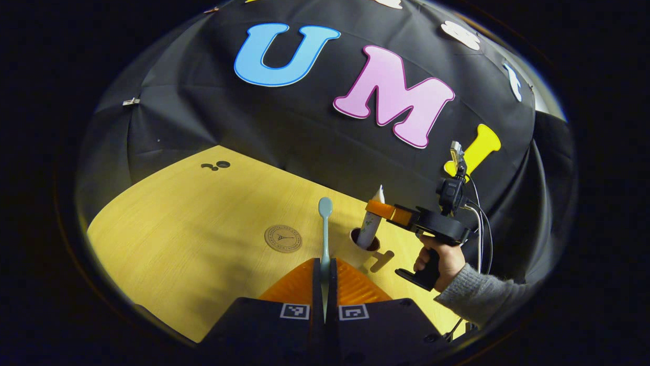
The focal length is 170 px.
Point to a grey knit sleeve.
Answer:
[477,296]

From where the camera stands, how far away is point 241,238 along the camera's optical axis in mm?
313

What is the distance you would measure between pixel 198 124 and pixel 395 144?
787 millimetres

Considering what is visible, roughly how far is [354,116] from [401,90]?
18.6cm

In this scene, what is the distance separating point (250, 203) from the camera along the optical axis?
429 mm

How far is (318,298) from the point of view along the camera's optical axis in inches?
2.83

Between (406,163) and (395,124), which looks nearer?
(395,124)

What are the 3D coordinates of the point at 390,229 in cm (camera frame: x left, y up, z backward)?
(-25.6, -20.5, -60.0)

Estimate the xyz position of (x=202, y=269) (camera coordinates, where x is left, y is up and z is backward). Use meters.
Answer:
(0.223, -0.175, -0.201)

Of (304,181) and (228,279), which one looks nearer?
(228,279)

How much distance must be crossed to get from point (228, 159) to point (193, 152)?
215 mm

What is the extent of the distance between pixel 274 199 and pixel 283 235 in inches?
6.23

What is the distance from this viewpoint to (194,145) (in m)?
0.563

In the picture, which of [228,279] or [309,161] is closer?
[228,279]

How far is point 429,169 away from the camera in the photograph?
1.857 ft

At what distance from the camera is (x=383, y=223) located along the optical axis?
62.0cm

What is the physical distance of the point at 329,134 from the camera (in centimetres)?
54.2

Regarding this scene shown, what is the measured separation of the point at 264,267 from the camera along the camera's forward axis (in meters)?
0.273
